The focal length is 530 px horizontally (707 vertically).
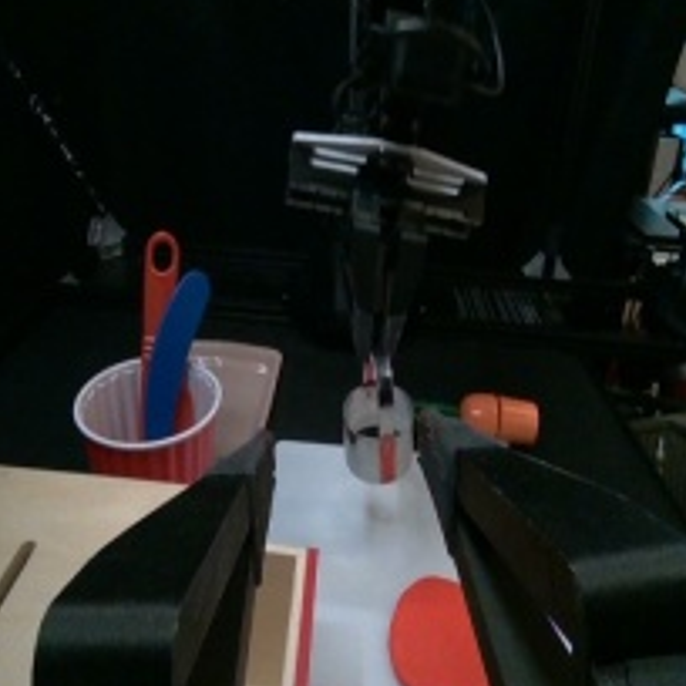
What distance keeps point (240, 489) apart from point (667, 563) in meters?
0.075

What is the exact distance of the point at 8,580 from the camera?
0.275m

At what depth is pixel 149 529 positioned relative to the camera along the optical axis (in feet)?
0.300

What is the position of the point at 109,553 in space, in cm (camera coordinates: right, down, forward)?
(-3.9, 2.6, 8.5)

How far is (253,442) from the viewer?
131 mm

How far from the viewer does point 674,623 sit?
0.071 m

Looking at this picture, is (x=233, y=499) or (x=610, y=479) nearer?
(x=233, y=499)

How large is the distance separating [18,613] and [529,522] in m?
0.276

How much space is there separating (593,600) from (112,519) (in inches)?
11.77

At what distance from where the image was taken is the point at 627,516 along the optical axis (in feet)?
0.273

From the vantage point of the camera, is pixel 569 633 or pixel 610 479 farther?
pixel 610 479

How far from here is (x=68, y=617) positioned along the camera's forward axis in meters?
0.071

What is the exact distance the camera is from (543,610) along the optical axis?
8.3 cm

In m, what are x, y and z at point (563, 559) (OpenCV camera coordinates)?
(0.032, 0.024, 0.076)

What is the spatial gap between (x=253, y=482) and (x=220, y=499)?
0.051 ft

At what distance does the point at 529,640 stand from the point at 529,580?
0.087 feet

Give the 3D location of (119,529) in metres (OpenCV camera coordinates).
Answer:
(-0.131, 0.082, 0.304)

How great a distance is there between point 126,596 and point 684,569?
0.079m

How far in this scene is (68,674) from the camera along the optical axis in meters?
0.068

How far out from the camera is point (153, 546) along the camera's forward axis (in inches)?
3.39
